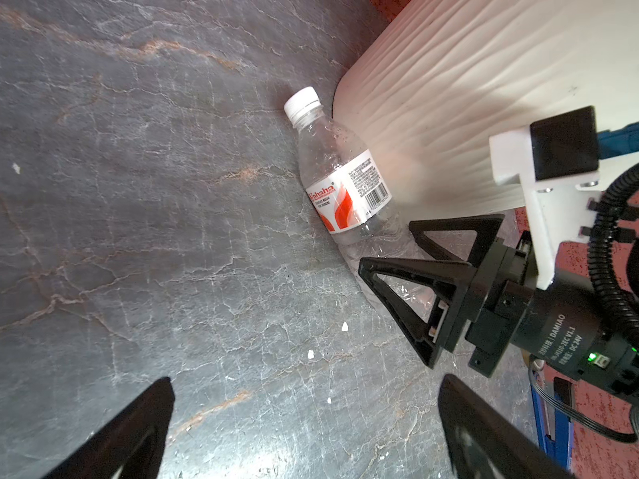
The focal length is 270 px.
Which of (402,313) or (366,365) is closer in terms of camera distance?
(402,313)

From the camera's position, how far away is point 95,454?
0.060 m

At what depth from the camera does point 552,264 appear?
0.167 metres

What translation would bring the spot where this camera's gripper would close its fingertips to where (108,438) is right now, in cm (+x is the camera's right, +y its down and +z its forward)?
(-4.7, -0.4, -2.9)

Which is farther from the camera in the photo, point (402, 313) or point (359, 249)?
point (359, 249)

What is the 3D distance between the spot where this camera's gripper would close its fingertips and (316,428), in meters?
0.173

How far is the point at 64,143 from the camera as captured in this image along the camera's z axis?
158 millimetres

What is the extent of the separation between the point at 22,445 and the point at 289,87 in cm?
31.8

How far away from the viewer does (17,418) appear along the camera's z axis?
0.415ft

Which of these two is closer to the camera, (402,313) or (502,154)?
(502,154)

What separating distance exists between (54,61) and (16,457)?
21.0 centimetres

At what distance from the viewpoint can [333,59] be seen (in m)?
0.346

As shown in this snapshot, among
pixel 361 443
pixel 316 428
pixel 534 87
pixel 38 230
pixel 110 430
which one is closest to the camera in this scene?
pixel 110 430

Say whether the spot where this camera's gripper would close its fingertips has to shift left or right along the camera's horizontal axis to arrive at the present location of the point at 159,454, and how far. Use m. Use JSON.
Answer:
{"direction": "left", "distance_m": 0.045}

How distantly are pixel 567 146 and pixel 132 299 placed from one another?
0.263 meters

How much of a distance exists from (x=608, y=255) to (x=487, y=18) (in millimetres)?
160

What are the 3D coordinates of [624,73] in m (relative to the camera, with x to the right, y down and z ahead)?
(0.169, -0.086, 0.158)

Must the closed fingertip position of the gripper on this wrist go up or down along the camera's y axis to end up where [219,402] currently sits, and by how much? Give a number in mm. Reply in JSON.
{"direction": "down", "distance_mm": 58}

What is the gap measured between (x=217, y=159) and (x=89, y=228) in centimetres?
10.1

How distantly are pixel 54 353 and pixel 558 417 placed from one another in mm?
733

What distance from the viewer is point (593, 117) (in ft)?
0.462

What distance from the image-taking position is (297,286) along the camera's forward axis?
24.7 cm

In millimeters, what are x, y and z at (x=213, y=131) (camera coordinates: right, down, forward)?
(-90, -86, 223)

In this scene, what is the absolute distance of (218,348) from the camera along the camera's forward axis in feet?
0.637

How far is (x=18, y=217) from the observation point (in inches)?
5.47

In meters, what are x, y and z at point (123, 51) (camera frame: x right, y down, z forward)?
(-0.144, -0.129, 0.189)

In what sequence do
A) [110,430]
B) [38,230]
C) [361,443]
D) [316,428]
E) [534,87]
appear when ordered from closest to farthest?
1. [110,430]
2. [38,230]
3. [534,87]
4. [316,428]
5. [361,443]
